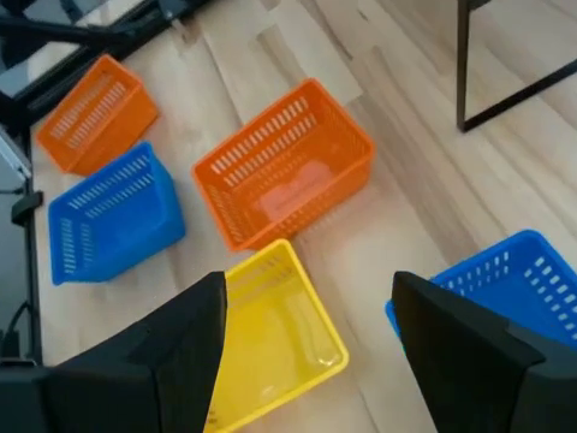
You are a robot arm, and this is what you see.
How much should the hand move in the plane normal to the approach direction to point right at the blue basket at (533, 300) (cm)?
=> 18.0 cm to the right and 10.3 cm down
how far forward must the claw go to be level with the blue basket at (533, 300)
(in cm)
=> 15.4 cm
